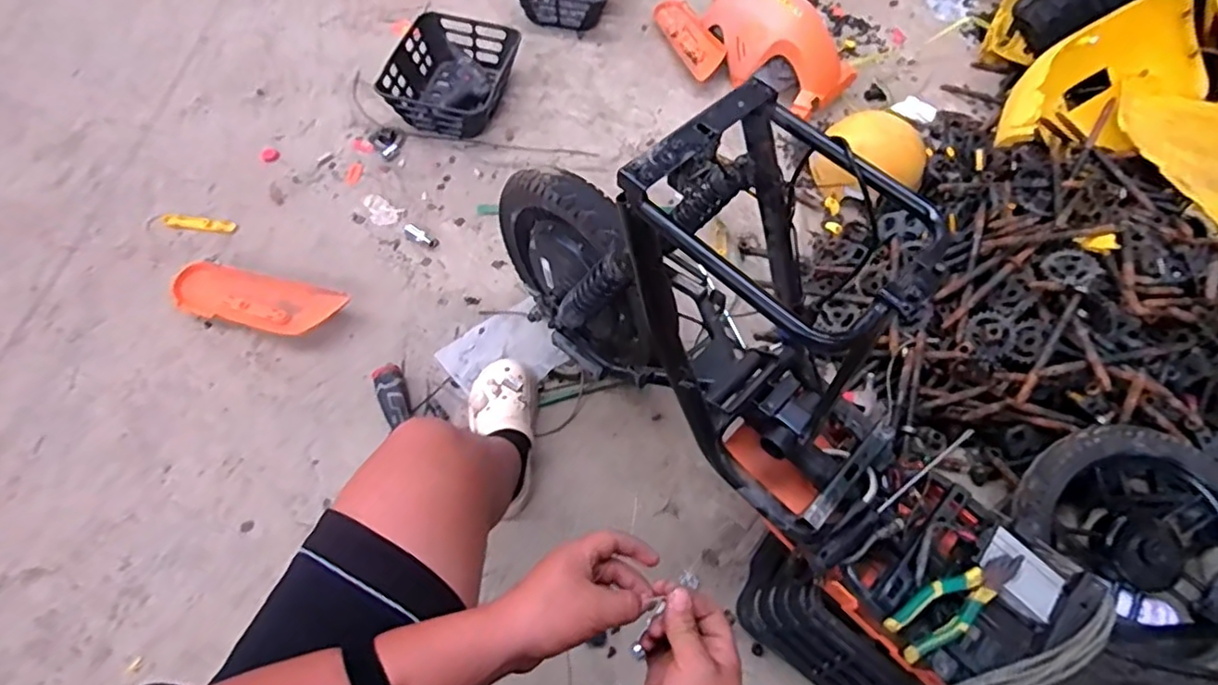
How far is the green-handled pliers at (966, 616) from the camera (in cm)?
75.1
